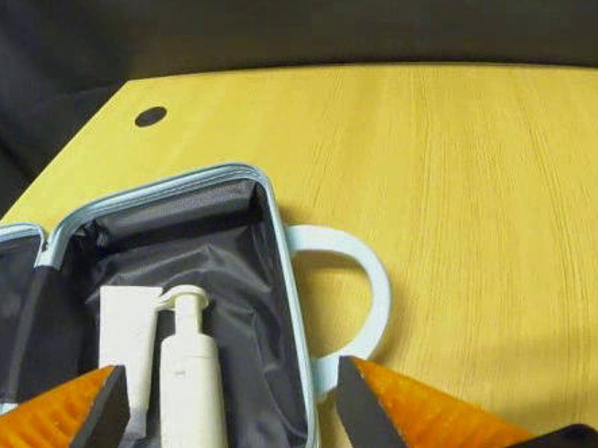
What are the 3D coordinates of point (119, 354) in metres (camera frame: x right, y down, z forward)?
(-0.141, 0.124, 0.318)

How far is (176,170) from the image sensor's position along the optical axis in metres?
0.534

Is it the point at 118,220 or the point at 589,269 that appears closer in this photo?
the point at 589,269

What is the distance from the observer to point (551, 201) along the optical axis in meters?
0.396

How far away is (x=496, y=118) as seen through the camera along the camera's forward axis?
1.647 feet

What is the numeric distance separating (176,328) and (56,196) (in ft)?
1.125

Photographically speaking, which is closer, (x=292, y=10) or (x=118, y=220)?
(x=118, y=220)

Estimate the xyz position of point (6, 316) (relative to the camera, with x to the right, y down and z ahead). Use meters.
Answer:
(-0.266, 0.106, 0.329)

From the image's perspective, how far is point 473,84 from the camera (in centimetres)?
56.2

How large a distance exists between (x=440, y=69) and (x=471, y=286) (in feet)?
1.357

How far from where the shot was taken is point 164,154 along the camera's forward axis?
565 mm

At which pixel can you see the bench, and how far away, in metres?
(550,257), 0.353 metres

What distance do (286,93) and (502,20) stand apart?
14.10 inches

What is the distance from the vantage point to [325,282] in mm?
386

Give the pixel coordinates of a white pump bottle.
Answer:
(192, 392)

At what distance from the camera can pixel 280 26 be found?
23.80 inches

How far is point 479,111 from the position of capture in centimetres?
51.7

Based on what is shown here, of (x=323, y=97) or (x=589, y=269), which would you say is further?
(x=323, y=97)

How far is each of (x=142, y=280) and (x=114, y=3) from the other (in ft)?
1.794

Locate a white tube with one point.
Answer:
(128, 344)
